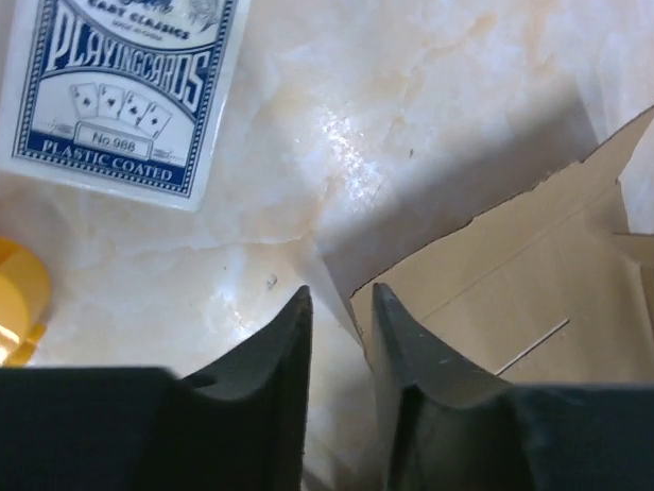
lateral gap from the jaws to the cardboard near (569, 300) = 136 mm to the right
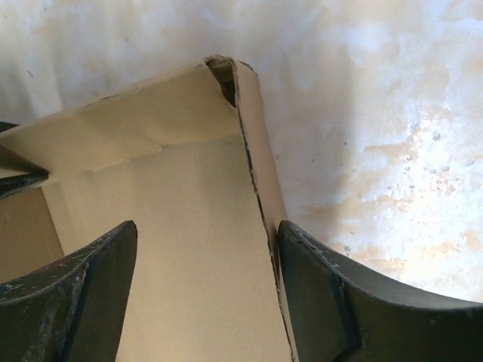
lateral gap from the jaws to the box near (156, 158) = 34 mm to the left
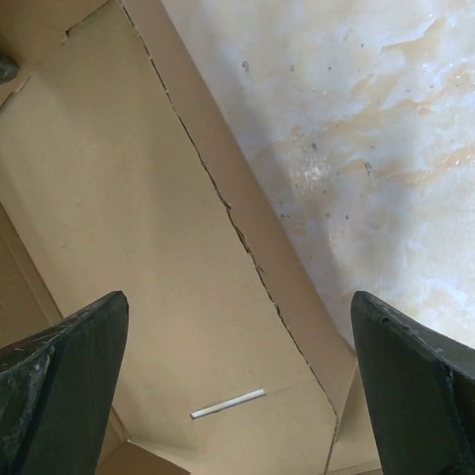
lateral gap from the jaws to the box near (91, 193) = 99 mm to the left
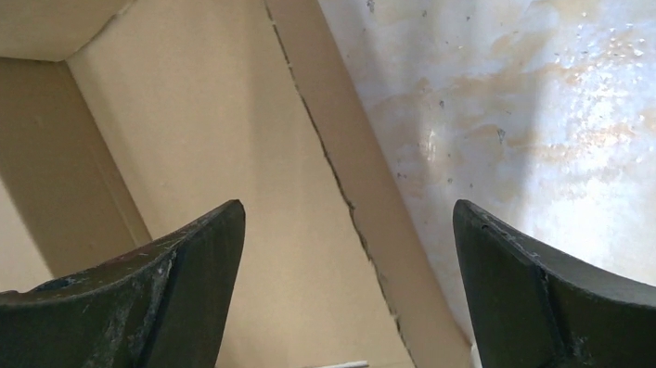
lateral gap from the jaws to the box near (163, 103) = 114 mm to the left
